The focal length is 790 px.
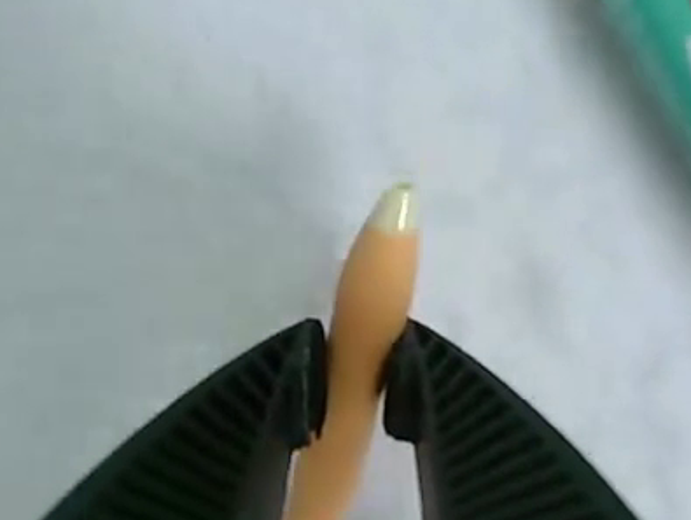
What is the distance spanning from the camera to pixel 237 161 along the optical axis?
0.543 feet

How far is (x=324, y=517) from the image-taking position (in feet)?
0.491

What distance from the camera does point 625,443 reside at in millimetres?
180

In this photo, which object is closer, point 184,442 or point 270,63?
point 184,442

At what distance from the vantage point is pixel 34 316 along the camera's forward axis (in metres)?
0.182

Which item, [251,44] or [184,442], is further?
[251,44]

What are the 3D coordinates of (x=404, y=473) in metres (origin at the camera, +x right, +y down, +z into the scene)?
(0.014, 0.050, 0.187)

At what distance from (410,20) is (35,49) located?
0.077m

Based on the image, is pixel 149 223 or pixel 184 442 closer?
pixel 184 442

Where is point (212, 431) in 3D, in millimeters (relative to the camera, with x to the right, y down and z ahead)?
(-17, 22, 105)

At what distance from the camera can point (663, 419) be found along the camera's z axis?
0.177 meters

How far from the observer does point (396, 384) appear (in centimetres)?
12.4

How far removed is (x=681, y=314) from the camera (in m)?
0.169

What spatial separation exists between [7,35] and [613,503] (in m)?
0.144

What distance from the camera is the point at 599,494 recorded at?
0.305 feet

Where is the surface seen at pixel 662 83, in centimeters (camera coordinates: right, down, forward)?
(6.2, -3.4, 15.0)

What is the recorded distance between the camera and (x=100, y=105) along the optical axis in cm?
16.5

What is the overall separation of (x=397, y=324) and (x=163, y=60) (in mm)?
75

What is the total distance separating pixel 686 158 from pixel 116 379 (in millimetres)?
134

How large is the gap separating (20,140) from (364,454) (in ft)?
0.321
